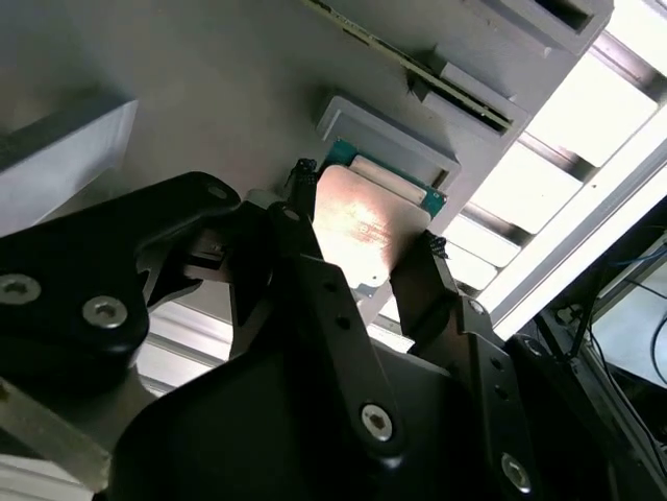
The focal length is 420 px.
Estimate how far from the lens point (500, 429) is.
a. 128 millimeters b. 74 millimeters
b

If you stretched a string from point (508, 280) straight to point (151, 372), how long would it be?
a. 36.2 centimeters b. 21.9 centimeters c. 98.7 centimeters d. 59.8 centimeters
b

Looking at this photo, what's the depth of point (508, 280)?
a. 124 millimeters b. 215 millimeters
b

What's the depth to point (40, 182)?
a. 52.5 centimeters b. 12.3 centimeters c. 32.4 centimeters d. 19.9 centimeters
b

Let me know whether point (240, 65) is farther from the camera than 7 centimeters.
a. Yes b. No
a

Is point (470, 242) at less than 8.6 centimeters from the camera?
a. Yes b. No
b

